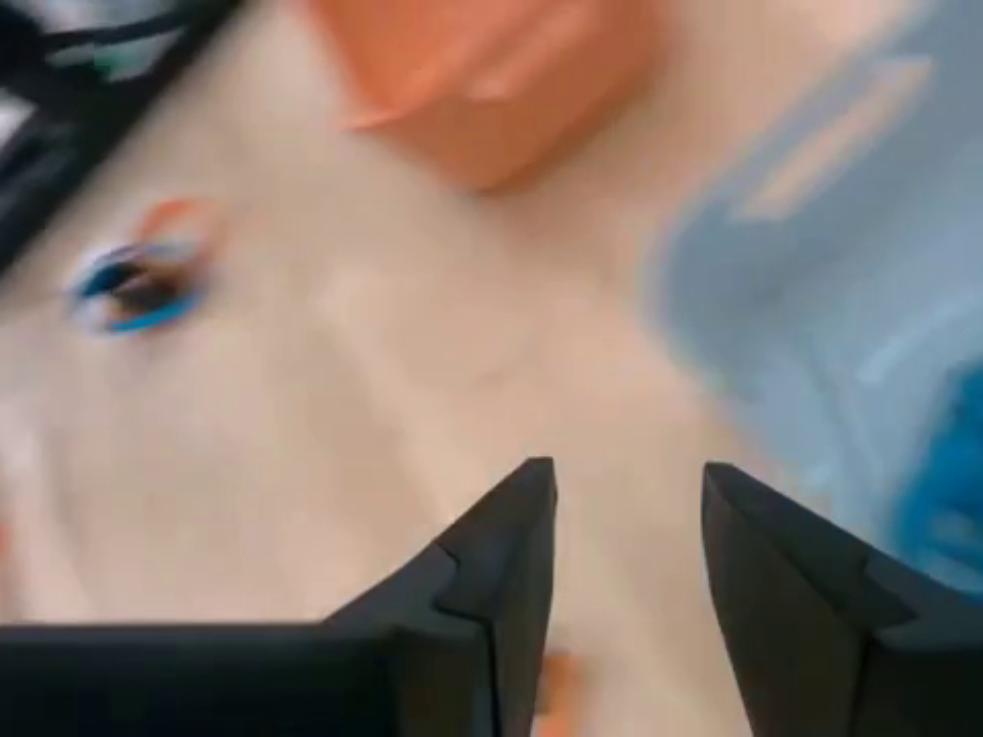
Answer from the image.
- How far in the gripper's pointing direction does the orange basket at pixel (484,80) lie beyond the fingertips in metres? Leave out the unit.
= 0.150
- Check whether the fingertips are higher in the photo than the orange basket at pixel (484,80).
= no
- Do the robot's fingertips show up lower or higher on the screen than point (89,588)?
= higher
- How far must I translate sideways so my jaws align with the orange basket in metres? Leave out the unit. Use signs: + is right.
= -0.041
